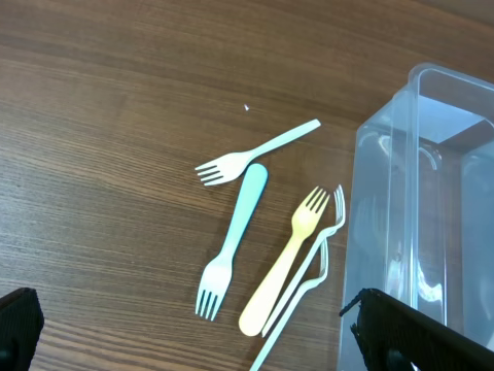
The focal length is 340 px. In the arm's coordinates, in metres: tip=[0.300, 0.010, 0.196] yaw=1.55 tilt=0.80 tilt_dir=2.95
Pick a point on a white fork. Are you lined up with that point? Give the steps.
White fork: at (222, 170)
Spot straight below the gripper: (157, 301)
Offset right in the picture: about 0.058 m
Offset up in the picture: about 0.126 m
Picture right, in the arm's axes = (cos(yaw), sin(yaw)) = (cos(1.55), sin(1.55)) = (0.021, 1.000)
Picture up, in the arm's axes = (-sin(yaw), cos(yaw)) = (-1.000, 0.021)
Move = offset right * picture right + offset up * picture up = 0.058 * (0.021, 1.000) + 0.126 * (-1.000, 0.021) = (-0.125, 0.061) m
Goal = tip + move = (0.300, 0.010) + (-0.125, 0.061) = (0.175, 0.071) m
Length of the move = sqrt((-0.125)^2 + 0.061^2) = 0.139 m
Lined up (within 0.02 m)? 0.139 >= 0.02, so no
